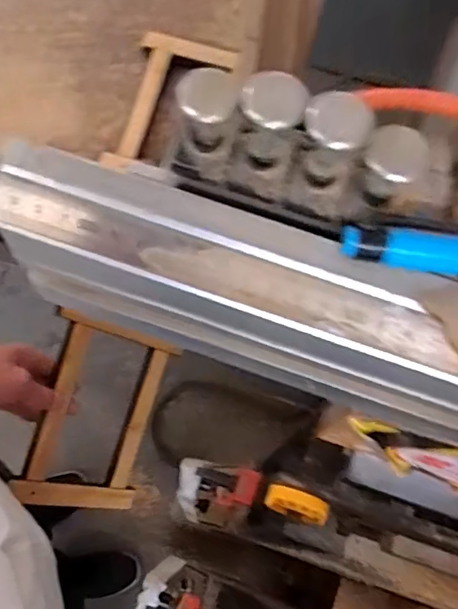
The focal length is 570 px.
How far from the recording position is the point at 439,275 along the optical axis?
20.5 cm

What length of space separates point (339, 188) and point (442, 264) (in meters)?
0.044

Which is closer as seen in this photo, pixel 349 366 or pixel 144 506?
pixel 349 366

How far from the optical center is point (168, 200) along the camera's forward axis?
0.214 metres

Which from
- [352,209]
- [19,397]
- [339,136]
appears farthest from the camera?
[19,397]

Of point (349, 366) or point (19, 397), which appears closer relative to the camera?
point (349, 366)

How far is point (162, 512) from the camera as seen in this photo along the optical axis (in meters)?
1.368

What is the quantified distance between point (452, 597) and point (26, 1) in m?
1.185

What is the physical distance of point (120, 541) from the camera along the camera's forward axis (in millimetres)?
1312

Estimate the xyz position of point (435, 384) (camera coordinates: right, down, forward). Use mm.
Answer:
(76, 30, 213)

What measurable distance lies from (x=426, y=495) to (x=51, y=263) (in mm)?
334

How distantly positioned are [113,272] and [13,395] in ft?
1.244

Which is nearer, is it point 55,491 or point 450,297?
point 450,297

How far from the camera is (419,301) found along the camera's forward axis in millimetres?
204

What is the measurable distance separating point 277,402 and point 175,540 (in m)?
0.462

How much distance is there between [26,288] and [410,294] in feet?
5.190

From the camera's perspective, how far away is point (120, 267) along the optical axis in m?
0.217

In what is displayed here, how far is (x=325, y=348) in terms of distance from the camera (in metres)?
0.218

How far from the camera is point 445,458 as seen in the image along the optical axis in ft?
0.977

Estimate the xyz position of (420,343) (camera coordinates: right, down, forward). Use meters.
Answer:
(0.067, 0.015, 0.206)

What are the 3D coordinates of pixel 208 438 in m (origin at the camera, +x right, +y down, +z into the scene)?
(-0.054, 0.357, 1.477)

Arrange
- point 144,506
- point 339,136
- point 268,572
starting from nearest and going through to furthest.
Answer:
point 339,136, point 268,572, point 144,506

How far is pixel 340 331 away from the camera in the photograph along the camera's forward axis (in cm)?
21.0
